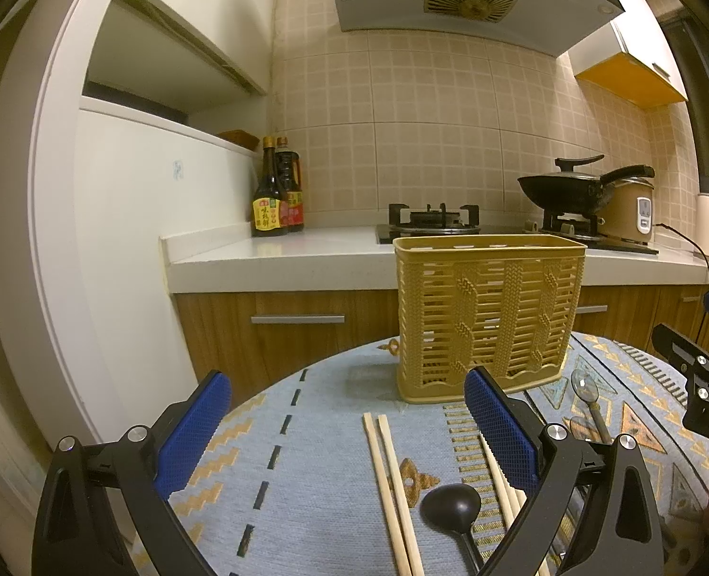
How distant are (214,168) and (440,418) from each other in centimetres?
63.6

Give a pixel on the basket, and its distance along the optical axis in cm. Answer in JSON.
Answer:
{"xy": [489, 314], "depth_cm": 22.9}

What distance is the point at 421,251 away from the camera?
0.216 m

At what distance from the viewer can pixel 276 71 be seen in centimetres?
82.5

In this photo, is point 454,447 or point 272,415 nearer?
point 454,447

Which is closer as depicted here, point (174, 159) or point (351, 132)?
point (174, 159)

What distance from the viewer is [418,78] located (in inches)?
31.86

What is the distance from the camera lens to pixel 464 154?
87.7cm

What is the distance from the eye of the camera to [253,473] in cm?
18.5

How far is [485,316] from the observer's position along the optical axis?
230 millimetres

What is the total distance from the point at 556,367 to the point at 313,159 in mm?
915

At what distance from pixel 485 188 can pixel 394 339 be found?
77.3cm

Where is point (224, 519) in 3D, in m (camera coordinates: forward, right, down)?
(0.138, -0.088, 0.159)

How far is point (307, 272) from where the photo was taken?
0.398 m

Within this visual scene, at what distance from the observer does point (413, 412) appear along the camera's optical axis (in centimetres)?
25.0

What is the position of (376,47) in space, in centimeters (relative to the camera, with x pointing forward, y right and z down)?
(78.2, 8.3, -86.3)

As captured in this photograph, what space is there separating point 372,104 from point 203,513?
3.513 feet

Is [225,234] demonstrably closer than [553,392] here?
No
